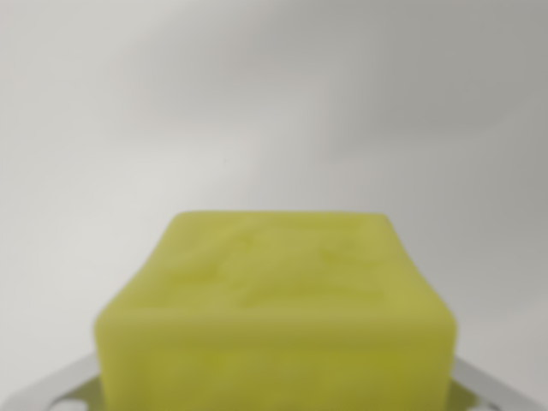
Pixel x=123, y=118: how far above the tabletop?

Its height is 0.0 centimeters.

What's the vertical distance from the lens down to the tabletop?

The camera is at 21.4 centimeters.

